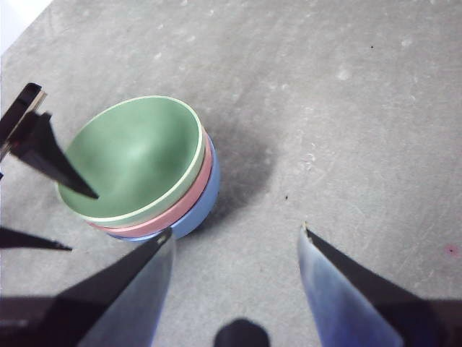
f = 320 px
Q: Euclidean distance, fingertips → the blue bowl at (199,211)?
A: roughly 19.1 cm
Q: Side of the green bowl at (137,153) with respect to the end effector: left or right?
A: left
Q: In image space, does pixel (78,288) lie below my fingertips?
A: yes
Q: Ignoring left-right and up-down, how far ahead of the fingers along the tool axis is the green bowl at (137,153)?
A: roughly 25.5 cm
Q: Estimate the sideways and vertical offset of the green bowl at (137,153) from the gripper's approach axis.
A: left: 11.7 cm / down: 4.7 cm
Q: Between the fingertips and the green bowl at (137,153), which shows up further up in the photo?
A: the green bowl at (137,153)
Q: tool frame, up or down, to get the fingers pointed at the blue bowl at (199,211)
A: down
